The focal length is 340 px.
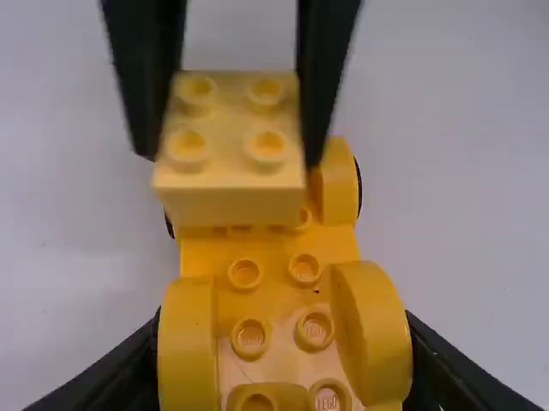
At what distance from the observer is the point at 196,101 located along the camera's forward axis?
0.257 feet

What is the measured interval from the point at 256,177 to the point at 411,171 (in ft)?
0.301

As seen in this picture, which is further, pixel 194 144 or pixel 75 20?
pixel 75 20

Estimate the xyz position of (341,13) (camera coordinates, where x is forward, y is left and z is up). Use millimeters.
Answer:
(65, -12, 38)

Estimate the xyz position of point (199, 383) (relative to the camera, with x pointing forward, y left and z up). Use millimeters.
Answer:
(65, 16, -34)

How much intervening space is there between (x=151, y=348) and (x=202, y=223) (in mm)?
30

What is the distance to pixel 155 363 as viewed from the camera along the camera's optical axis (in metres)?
0.069

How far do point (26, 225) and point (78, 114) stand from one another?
0.054 metres

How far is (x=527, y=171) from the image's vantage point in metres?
0.148

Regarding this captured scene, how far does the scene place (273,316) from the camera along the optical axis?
0.264 ft

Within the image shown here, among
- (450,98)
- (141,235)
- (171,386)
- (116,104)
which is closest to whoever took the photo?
(171,386)

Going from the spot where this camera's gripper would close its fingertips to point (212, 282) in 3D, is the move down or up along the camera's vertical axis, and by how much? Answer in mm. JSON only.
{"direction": "up", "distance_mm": 17}

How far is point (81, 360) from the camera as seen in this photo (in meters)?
0.094

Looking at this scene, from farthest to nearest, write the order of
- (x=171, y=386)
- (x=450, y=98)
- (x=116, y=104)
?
(x=450, y=98)
(x=116, y=104)
(x=171, y=386)

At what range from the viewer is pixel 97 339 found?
9.7cm

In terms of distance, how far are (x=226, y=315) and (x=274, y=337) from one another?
0.042ft

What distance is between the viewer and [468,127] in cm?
15.9

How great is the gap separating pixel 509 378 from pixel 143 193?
0.137 meters

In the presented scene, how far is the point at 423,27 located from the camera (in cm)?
20.1

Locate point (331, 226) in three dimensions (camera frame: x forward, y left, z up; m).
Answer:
(0.095, -0.014, -0.005)

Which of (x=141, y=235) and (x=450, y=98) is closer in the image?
(x=141, y=235)

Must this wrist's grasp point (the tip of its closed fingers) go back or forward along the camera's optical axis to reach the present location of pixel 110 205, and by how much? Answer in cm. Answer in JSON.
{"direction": "forward", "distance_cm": 2.5}

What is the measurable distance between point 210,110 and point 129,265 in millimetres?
61

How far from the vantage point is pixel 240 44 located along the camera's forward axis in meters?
0.176

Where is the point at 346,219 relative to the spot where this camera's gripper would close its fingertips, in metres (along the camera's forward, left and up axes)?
(0.001, -0.018, 0.031)

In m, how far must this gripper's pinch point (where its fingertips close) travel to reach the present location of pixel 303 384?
0.022
